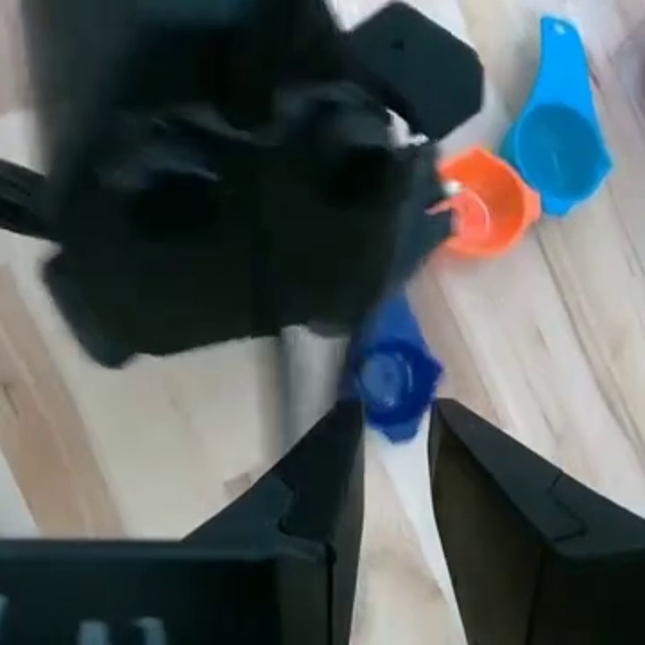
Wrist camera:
gap between jaw tips and the blue cup seen at (391, 380)? Roughly is fine. Say it as you would aloud.
Answer: Twenty-three centimetres.
